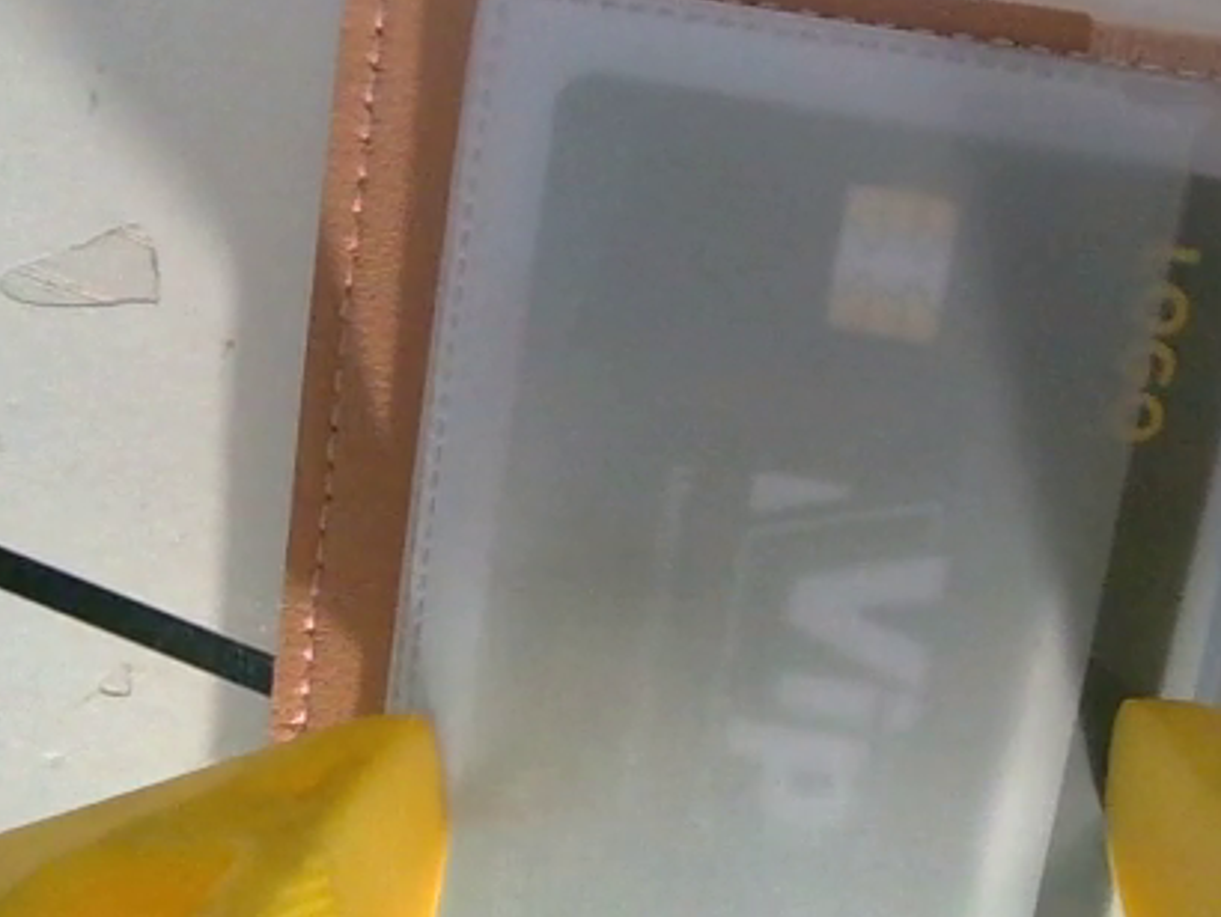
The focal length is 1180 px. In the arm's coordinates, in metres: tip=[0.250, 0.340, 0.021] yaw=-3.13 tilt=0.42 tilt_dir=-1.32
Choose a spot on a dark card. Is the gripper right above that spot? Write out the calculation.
Dark card: at (832, 507)
Going straight down, the gripper lands at: (775, 749)
Error right in the picture ≈ 0.005 m
Error up in the picture ≈ 0.021 m
Picture right, in the arm's axes = (cos(yaw), sin(yaw)) = (cos(-3.13), sin(-3.13)) = (-1.000, -0.012)
Picture up, in the arm's axes = (-sin(yaw), cos(yaw)) = (0.012, -1.000)
Move = error right * picture right + error up * picture up = 0.005 * (-1.000, -0.012) + 0.021 * (0.012, -1.000) = (-0.005, -0.021) m
Goal = tip + move = (0.250, 0.340) + (-0.005, -0.021) = (0.245, 0.319) m
Distance to move = sqrt((-0.005)^2 + (-0.021)^2) = 0.022 m
Lined up (within 0.02 m)? 0.022 >= 0.02, so no
